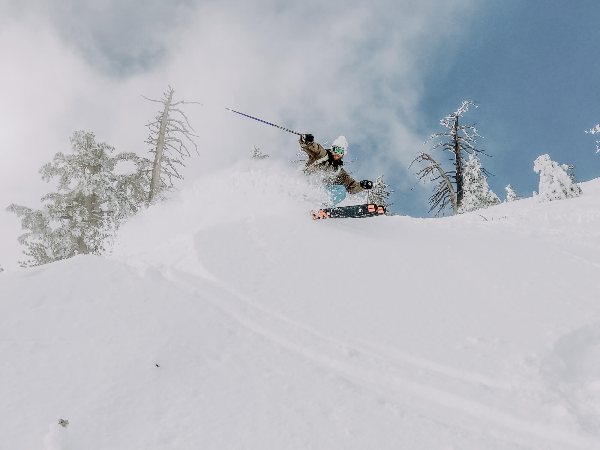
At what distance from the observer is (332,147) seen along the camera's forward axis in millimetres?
8680

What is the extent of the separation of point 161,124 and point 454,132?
650 inches

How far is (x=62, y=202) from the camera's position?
50.8ft

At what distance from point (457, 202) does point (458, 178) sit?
1457 mm

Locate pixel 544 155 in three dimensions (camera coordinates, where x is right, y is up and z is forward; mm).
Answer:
(10160, 2875, 14242)

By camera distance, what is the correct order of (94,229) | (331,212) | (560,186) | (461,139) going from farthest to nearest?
(461,139) > (94,229) > (560,186) > (331,212)

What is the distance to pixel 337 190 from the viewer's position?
344 inches

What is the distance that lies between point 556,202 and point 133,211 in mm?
17211

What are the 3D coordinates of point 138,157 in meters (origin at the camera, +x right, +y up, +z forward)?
(-8.48, 3.51, 17.94)

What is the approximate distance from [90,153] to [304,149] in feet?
42.6

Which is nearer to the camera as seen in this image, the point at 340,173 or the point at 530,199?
the point at 340,173

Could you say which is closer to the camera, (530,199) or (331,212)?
(331,212)

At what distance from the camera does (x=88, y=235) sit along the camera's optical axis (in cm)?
1558

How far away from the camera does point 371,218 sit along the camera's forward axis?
28.9ft

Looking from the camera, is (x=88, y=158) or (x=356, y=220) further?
(x=88, y=158)

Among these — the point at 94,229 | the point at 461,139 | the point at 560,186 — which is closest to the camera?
the point at 560,186

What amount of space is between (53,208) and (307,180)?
1276 centimetres

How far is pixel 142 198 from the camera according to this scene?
1803cm

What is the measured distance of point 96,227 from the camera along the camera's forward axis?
1584cm

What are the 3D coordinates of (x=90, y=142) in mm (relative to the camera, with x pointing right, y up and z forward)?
(-10037, 3959, 16406)

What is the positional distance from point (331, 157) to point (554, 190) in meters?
10.1

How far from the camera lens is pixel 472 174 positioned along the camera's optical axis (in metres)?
19.7

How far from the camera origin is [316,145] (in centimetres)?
815
